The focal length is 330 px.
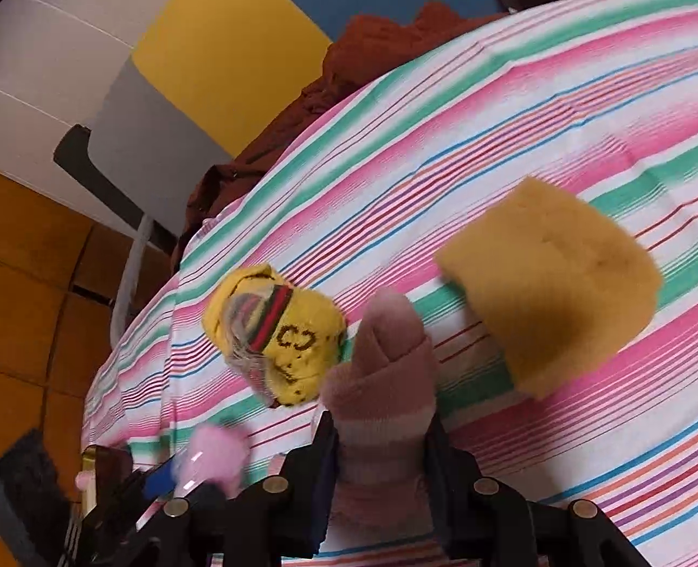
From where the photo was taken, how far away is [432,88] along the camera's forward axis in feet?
0.657

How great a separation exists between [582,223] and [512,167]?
0.069 metres

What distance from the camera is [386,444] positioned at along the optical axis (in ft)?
0.310

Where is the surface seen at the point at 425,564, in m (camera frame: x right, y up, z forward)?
(0.028, -0.109, 0.094)

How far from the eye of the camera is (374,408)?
0.095m

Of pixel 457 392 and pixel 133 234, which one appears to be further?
pixel 133 234

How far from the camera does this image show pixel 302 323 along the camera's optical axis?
14.4cm

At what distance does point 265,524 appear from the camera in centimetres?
5.8

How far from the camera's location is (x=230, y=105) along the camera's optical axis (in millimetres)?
683

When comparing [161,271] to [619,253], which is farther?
[161,271]

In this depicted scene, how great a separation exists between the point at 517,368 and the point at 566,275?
0.108 ft

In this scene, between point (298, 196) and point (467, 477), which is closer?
point (467, 477)

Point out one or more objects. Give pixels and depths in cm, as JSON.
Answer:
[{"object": "sponge", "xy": [554, 291], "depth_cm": 8.6}, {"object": "pink sock", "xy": [386, 388], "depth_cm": 9.5}]

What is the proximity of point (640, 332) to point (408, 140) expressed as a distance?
17.1 centimetres

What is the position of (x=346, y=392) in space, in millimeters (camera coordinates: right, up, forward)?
(-1, -33, 98)

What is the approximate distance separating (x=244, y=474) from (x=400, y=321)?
145mm

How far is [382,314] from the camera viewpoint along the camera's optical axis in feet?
0.347

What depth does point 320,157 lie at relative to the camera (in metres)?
0.251
